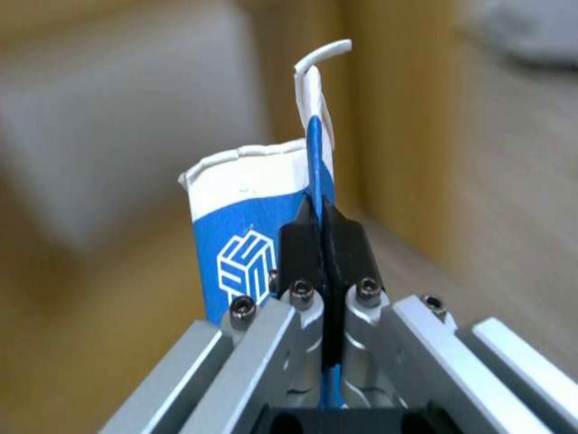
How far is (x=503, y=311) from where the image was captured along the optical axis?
449mm

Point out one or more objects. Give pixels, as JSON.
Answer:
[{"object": "carton", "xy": [240, 228]}]

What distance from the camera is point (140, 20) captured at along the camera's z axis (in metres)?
0.346

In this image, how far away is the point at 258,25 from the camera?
41.7 cm

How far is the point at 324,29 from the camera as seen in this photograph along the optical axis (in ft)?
1.495

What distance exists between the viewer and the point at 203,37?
0.394m

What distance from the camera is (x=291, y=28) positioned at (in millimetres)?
438

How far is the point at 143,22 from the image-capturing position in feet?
1.149
